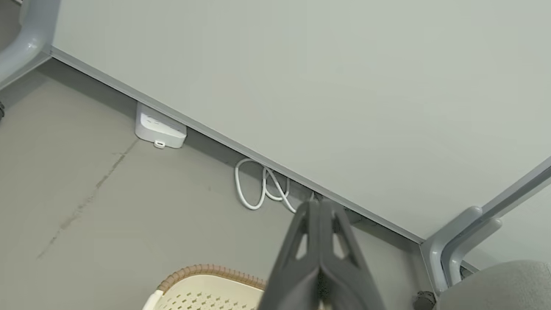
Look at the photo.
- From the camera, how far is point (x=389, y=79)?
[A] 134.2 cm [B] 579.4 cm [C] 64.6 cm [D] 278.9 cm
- C
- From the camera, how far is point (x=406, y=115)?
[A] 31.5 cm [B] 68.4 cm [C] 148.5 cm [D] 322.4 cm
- B
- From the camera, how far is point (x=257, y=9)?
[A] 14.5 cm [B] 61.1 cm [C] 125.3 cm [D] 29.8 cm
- B
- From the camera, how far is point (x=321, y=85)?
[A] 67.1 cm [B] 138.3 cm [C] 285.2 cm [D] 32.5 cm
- A
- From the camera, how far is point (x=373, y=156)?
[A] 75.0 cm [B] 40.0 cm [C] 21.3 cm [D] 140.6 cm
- A
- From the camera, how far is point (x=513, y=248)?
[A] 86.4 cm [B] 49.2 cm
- A
